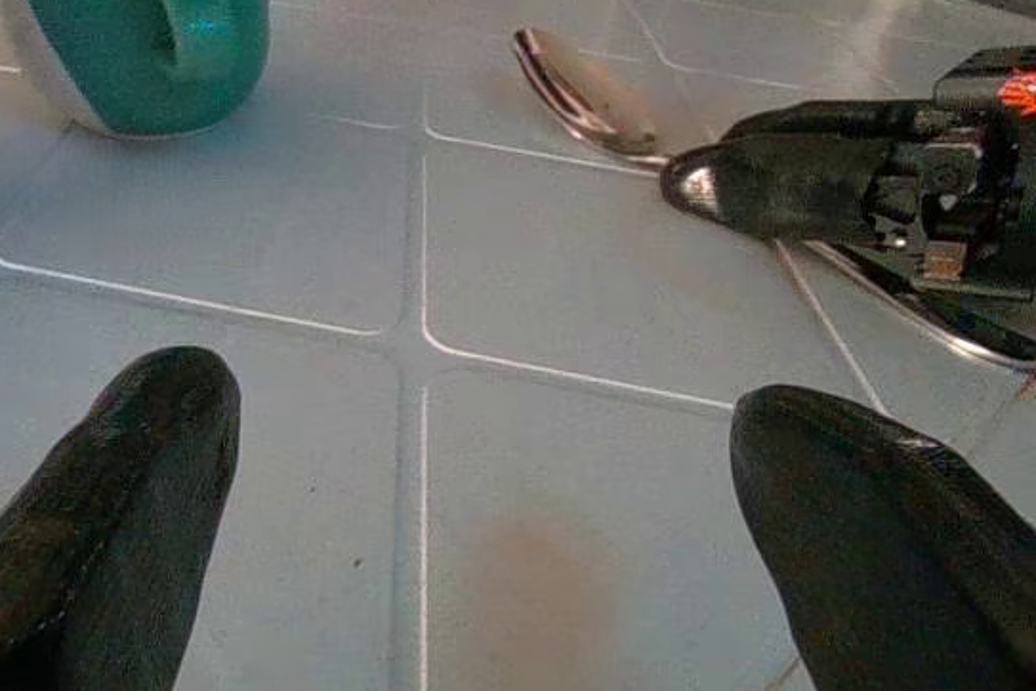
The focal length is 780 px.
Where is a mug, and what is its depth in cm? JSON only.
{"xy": [140, 2], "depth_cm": 19.1}
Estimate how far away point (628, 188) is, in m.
0.25
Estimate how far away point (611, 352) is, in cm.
18.7
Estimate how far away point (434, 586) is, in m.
0.14
